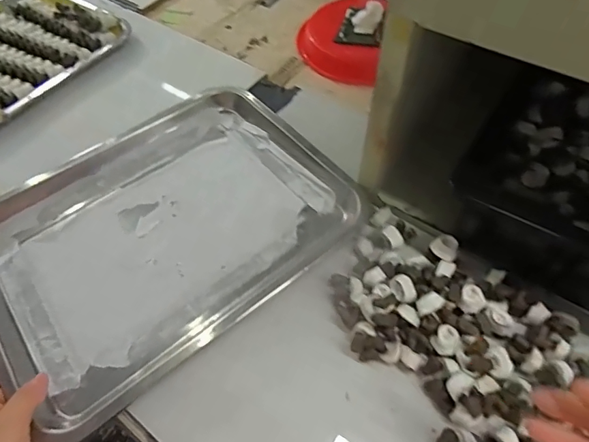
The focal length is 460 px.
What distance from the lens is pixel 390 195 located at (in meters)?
0.46

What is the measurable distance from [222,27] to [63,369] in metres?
0.52

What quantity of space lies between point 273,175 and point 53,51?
0.37 metres

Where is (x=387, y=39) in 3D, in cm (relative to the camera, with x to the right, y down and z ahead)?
(6.5, -12.9, 32.2)

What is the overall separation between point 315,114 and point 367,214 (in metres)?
0.17

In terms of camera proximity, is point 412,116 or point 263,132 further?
point 263,132

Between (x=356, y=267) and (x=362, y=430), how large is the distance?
5.07 inches

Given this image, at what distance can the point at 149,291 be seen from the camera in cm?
41.5

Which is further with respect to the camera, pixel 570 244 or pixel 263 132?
pixel 263 132

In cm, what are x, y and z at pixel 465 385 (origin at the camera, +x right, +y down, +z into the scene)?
(12.2, 11.8, 34.9)

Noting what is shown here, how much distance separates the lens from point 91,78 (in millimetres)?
583

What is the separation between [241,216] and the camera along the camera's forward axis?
46.0cm

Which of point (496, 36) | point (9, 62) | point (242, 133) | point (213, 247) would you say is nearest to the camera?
point (496, 36)

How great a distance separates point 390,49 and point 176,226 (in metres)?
0.26

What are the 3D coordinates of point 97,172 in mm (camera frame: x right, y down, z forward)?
(-217, -54, 487)

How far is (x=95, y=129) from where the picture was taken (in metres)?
0.55

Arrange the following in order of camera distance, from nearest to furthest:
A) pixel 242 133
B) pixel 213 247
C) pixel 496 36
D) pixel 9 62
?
pixel 496 36 < pixel 213 247 < pixel 242 133 < pixel 9 62

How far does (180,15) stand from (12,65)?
0.26 meters

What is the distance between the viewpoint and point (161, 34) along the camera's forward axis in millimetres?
607

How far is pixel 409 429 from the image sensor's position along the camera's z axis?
0.36 metres

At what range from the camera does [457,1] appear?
272mm

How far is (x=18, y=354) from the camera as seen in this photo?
37.8 cm

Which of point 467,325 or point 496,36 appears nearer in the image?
point 496,36
